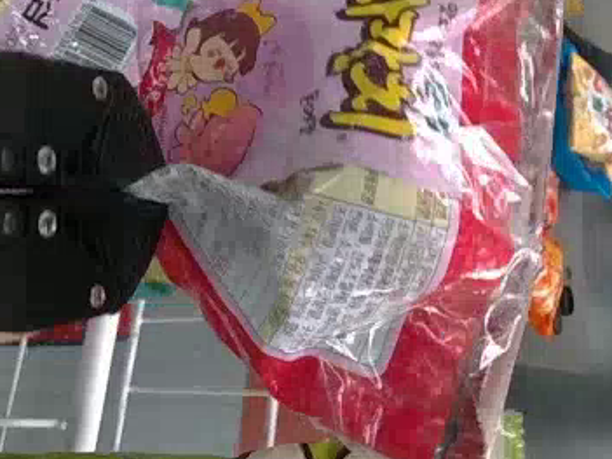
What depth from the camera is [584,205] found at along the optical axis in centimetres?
405.1

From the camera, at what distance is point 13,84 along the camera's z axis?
13.3 centimetres

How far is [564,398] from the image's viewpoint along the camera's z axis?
337.1 centimetres

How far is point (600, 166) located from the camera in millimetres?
1245

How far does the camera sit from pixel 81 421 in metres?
0.294

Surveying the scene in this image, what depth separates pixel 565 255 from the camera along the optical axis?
1.300 m

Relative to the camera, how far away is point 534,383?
10.202 ft
